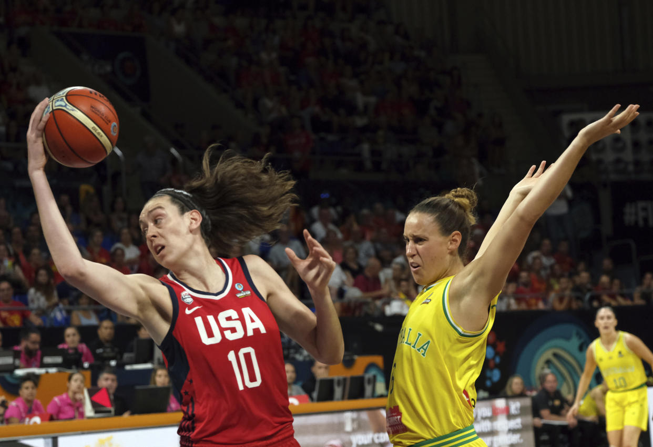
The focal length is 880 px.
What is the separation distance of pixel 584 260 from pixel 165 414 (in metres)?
11.8

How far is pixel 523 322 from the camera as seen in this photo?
11773mm

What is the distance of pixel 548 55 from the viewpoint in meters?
22.2

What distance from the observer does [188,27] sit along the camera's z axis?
54.2 ft

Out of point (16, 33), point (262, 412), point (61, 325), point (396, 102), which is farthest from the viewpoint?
point (396, 102)

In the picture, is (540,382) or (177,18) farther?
(177,18)

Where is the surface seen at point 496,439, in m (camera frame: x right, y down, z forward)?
(1.41, 1.80, 7.26)

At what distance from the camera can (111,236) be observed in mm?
11102

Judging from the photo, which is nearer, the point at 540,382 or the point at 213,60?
the point at 540,382

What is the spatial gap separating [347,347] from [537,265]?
15.6ft

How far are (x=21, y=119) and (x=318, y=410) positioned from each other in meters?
8.23

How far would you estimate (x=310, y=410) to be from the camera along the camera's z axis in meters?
6.19

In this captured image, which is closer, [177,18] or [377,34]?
[177,18]

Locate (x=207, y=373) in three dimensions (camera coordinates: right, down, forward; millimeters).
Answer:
(-442, 557, 3260)

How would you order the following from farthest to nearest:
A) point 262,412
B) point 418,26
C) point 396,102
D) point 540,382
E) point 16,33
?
point 418,26 > point 396,102 > point 16,33 > point 540,382 > point 262,412

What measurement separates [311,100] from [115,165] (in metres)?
4.64

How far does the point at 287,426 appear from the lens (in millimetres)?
3408

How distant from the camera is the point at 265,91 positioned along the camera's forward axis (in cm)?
1603

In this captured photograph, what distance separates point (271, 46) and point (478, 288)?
14.0 m

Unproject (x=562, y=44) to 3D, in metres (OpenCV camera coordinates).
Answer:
(6.00, -4.54, 22.25)

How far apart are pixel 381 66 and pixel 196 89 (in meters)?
4.40

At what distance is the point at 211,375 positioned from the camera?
326 cm

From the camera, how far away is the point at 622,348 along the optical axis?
963 centimetres
